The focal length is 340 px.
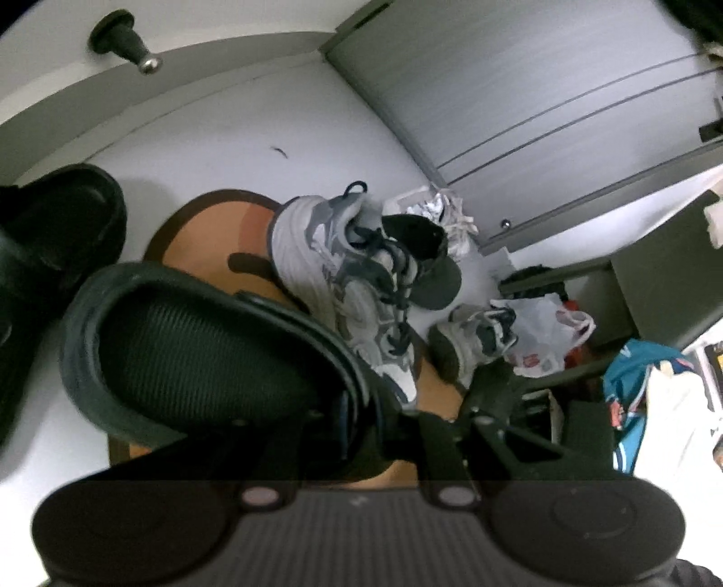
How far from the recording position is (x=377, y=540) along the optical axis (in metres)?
0.047

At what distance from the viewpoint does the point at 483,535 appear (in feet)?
0.151

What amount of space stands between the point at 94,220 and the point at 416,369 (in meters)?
0.432

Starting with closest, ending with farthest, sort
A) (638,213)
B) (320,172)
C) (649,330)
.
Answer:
1. (320,172)
2. (649,330)
3. (638,213)

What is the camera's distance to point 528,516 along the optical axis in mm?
49

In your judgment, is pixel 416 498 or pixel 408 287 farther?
pixel 408 287

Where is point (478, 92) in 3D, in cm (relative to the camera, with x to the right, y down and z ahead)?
(27.3, -52.7, 61.3)

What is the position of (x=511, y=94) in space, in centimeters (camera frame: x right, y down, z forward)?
(34.9, -52.1, 58.9)

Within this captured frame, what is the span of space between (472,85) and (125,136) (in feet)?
2.331

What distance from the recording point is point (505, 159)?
712 mm

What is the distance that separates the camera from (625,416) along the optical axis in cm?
42.9

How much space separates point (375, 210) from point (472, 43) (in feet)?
1.973

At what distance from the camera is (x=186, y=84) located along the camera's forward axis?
1.013 ft

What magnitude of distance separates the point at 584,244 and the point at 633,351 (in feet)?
1.358

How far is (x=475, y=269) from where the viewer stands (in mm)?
842

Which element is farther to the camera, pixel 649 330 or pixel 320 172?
pixel 649 330

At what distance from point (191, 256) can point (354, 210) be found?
0.154 m

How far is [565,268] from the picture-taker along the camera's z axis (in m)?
0.847

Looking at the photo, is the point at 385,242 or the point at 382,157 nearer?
the point at 385,242

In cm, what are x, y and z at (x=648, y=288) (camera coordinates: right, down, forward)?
(70.1, -7.7, 59.2)

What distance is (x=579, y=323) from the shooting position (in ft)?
2.207

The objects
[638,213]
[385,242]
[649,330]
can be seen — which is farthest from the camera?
[638,213]

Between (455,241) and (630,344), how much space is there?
0.424 m
